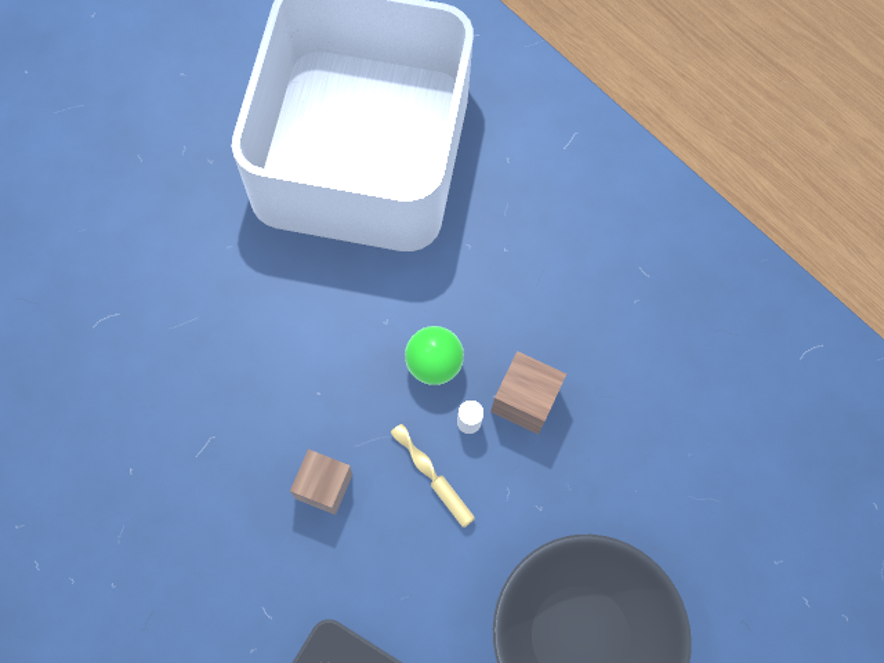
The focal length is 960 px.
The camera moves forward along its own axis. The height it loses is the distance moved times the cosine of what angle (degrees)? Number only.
20
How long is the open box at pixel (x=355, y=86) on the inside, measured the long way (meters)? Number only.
0.13
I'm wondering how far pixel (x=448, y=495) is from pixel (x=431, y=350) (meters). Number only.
0.09
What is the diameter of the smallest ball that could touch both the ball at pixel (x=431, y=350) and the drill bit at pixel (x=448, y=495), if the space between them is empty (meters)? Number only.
0.03
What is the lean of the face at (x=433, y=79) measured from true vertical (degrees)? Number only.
90
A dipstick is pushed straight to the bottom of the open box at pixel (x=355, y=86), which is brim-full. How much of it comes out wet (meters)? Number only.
0.07
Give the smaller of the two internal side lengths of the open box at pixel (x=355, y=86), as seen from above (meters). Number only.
0.12
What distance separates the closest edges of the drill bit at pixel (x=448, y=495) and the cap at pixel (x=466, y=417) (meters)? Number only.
0.03
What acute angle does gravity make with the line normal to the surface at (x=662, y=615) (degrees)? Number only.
55
